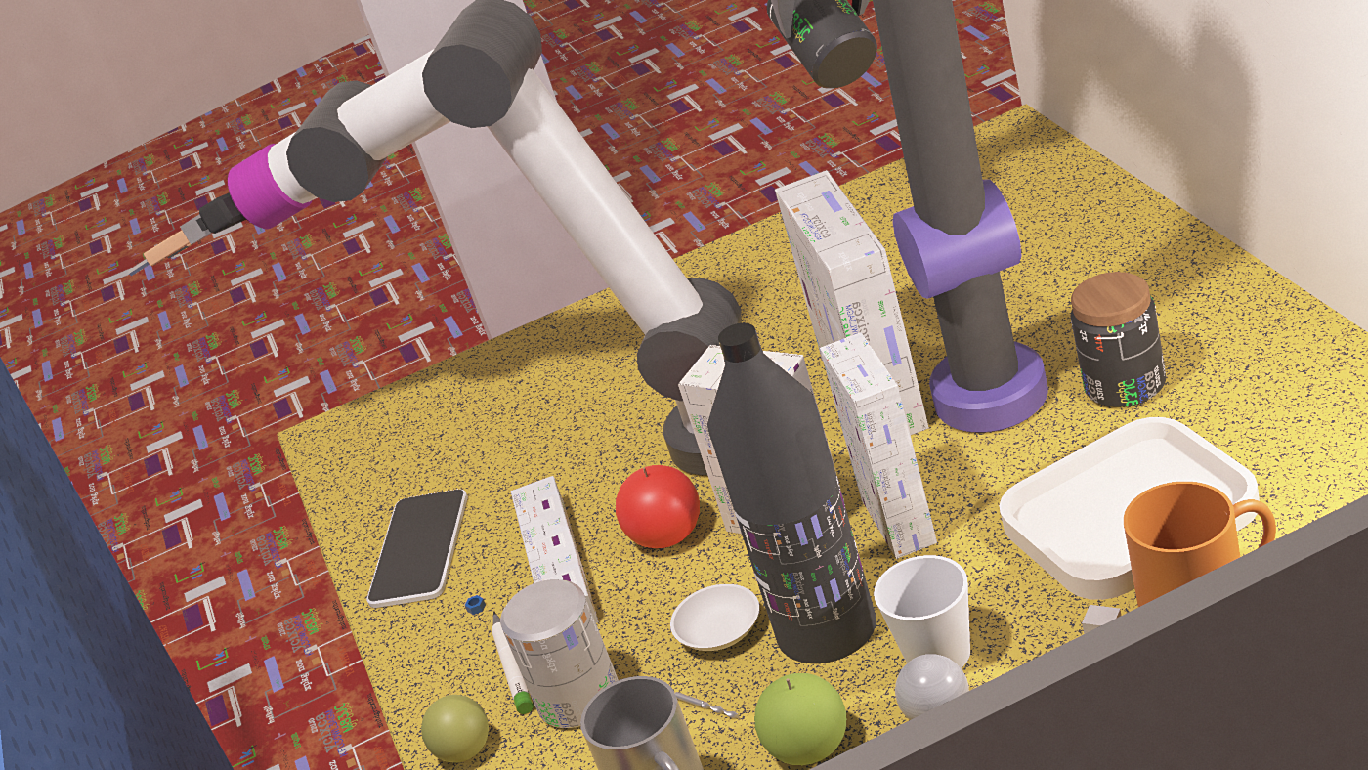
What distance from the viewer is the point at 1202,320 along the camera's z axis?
1.872 metres

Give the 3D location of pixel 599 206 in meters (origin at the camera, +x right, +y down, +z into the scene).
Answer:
(-0.076, -0.161, 1.752)

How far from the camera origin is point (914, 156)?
167.5 cm

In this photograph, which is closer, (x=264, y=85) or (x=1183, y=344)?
(x=1183, y=344)

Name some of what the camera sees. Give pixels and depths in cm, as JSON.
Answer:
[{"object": "jar", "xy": [1117, 339], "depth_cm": 174.6}]

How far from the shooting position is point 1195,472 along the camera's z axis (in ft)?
5.552

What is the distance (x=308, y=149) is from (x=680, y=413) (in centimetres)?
43.5

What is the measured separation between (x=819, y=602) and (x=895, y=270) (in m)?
0.599

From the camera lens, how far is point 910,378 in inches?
71.42

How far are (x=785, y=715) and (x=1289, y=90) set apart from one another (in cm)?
73.9

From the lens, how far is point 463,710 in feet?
5.316

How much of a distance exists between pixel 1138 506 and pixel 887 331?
0.331m

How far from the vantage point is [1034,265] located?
6.654 ft

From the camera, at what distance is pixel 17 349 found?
12.887ft

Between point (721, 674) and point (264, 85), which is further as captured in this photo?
point (264, 85)

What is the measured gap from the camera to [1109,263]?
1.994 m

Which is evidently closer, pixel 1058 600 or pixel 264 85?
pixel 1058 600

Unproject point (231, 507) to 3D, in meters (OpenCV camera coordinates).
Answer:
(-0.759, 0.205, 3.244)
